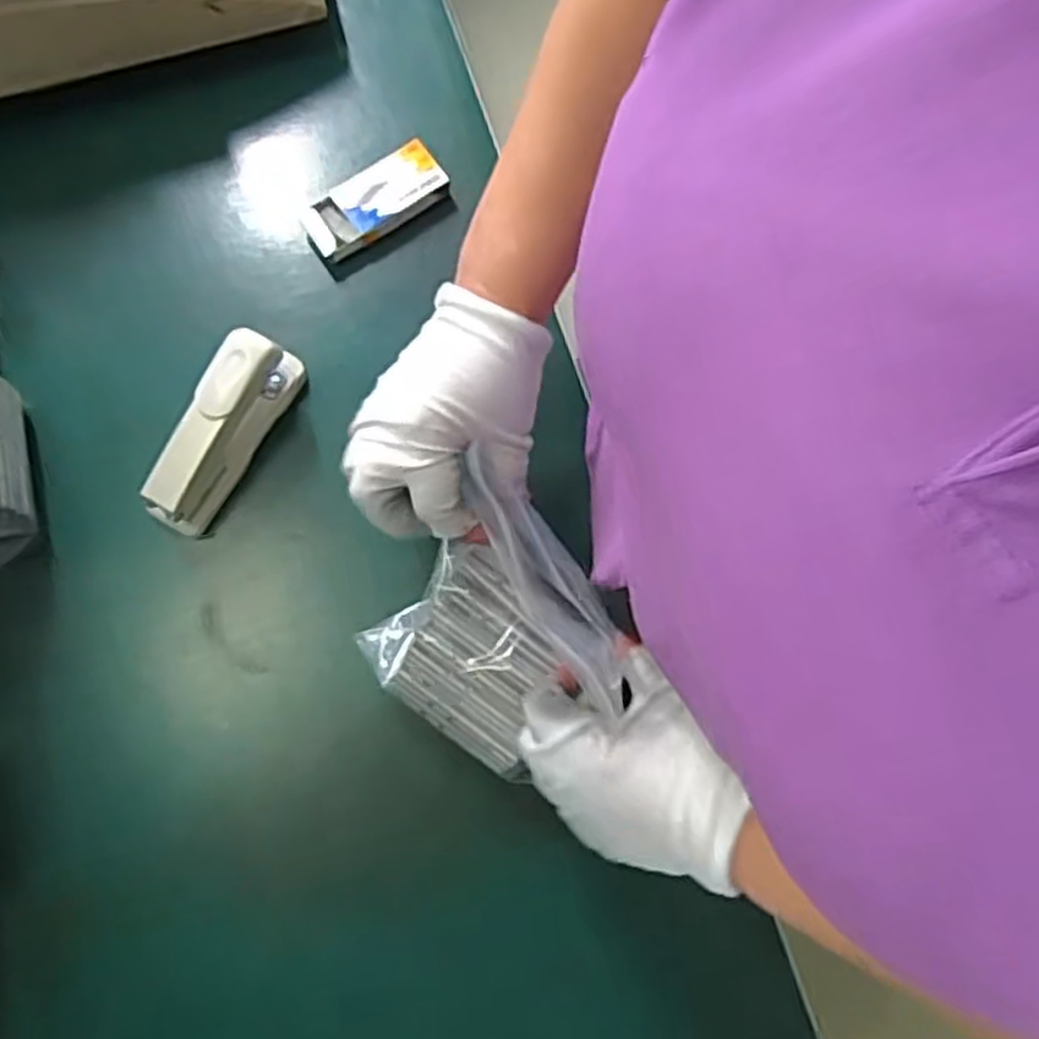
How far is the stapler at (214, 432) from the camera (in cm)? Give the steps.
Opposite edges: (279, 344), (160, 522)
Real size ≈ 12.5 cm
Apparent size = sqrt((279 - 160)^2 + (522 - 344)^2) = 214 px
Focal length ≈ 860 px
Depth = focal length * real size / apparent size = 860 * 12.5 / 214 = 50.2 cm
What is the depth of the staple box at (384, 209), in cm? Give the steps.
Opposite edges: (310, 244), (439, 164)
Real size ≈ 9.8 cm
Apparent size = sqrt((439 - 310)^2 + (244 - 164)^2) = 152 px
Depth = focal length * real size / apparent size = 860 * 9.8 / 152 = 55.4 cm
